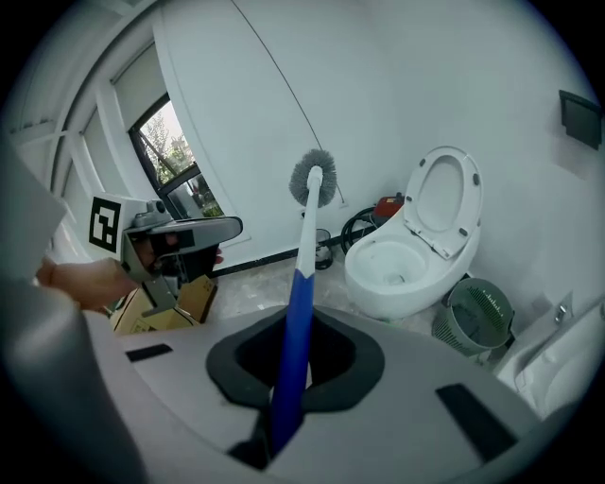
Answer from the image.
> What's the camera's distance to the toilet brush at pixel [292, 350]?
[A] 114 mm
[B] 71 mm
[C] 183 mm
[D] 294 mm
B
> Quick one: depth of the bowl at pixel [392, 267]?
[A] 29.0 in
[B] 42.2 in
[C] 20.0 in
A
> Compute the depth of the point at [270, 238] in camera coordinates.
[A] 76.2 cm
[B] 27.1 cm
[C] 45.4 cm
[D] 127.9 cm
D
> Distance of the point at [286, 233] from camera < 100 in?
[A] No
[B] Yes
B
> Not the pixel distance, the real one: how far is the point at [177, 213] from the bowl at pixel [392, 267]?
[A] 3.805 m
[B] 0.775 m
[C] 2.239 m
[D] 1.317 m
C
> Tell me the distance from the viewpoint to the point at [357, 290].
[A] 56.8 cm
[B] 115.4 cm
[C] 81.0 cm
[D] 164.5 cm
A
